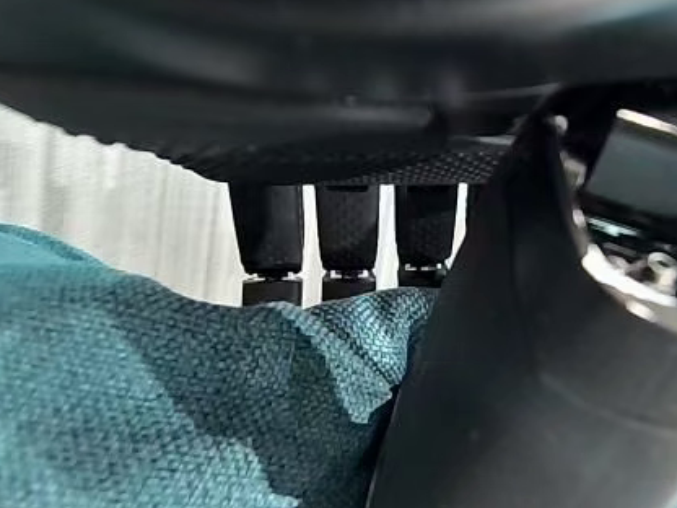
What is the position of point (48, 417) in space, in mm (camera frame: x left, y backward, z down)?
(46, -87, 26)

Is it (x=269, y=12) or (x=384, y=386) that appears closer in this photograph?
(x=269, y=12)

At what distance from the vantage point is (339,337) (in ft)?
0.27

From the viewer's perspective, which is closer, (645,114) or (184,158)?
(645,114)

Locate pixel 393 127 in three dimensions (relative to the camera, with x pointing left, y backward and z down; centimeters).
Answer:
(-0.7, -6.6, -1.7)

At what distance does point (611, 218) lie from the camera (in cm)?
5.9

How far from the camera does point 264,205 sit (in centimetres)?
13.5

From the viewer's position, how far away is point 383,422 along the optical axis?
0.08 meters

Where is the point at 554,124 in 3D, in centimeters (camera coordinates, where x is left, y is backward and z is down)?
(-2.6, -5.7, -1.6)

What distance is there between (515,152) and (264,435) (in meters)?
0.06

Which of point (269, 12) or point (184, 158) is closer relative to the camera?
point (269, 12)

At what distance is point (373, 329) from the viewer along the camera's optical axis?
8.4cm

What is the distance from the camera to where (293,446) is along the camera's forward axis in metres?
0.08

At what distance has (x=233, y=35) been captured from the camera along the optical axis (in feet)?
0.18

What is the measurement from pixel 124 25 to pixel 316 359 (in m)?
0.05

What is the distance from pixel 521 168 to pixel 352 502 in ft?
0.19

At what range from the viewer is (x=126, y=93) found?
6.4 centimetres

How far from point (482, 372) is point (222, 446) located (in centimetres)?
4.2

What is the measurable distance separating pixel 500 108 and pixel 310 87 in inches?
0.94

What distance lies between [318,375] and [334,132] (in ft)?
0.12

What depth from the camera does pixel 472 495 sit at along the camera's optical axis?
0.213 feet
